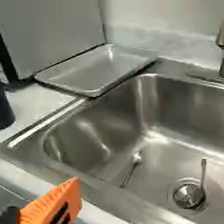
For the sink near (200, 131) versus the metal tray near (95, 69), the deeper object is the metal tray.
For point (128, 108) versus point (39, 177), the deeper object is point (128, 108).
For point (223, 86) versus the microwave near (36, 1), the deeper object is the microwave near (36, 1).
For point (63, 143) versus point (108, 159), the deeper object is point (108, 159).
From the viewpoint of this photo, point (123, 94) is 28 inches away.
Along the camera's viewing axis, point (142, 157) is 29 inches out.
